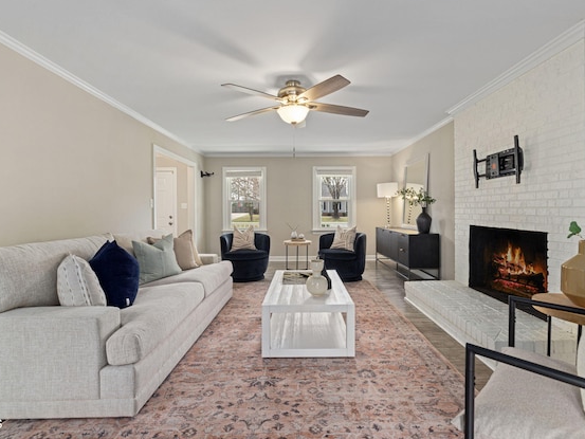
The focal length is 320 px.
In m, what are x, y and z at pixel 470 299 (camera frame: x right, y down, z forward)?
(1.88, 0.85, 3.26)

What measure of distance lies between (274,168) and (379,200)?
251 cm

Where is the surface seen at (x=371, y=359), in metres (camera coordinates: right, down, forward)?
(0.63, 1.10, 2.47)

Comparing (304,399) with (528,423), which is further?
(304,399)

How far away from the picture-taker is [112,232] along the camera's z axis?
3771 millimetres

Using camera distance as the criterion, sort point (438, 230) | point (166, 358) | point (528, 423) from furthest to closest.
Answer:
point (438, 230) > point (166, 358) > point (528, 423)

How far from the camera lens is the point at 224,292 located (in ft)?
12.7

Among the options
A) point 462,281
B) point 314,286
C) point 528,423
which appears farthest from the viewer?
point 462,281

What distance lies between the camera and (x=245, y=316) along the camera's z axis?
11.5 feet

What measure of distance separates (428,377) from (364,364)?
18.1 inches

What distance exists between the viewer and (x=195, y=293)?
9.39 feet

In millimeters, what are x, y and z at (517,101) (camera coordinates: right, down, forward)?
(2114, -1109, 2868)

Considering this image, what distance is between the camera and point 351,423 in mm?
1739

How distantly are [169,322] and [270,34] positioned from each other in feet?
7.16

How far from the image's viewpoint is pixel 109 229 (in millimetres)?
3708

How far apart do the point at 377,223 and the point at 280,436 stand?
599 cm

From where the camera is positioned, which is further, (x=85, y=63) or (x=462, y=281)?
(x=462, y=281)

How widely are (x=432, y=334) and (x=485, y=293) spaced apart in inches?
40.3

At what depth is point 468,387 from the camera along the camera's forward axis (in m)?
1.09

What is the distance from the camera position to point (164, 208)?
277 inches

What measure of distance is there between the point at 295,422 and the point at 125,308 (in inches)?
56.2

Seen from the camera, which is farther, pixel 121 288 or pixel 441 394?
pixel 121 288

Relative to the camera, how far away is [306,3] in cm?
195
